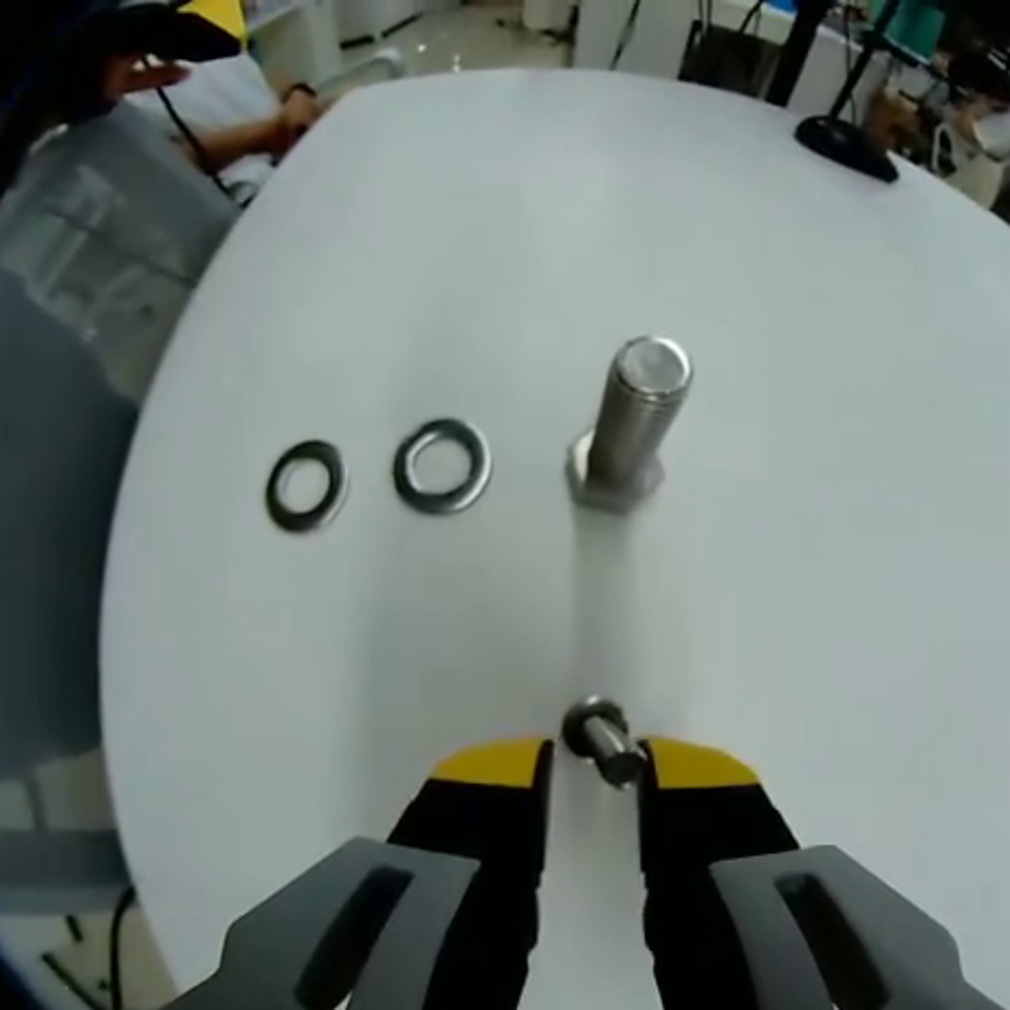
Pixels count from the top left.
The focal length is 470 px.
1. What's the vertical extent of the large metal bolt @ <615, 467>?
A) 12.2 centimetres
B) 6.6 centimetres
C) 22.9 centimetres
B)
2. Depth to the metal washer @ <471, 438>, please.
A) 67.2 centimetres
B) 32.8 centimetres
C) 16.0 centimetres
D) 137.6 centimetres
C)
